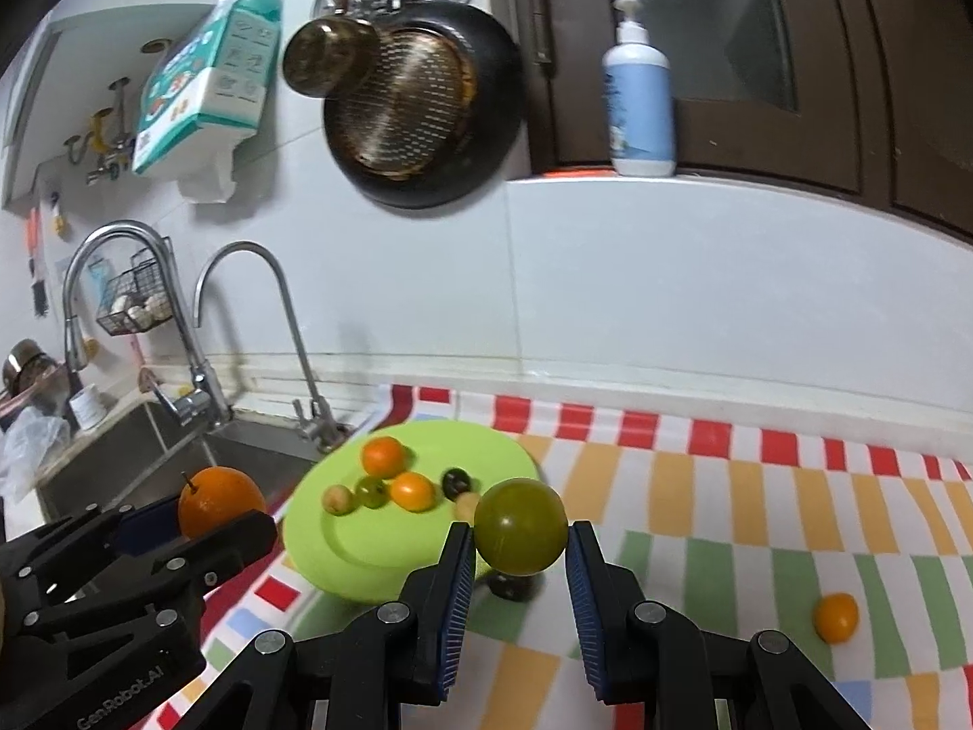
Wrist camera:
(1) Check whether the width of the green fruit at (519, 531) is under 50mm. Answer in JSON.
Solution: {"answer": true}
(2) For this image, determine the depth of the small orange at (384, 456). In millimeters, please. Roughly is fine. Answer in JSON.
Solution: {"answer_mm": 360}
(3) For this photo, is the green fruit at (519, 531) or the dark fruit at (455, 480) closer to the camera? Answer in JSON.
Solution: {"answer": "green fruit"}
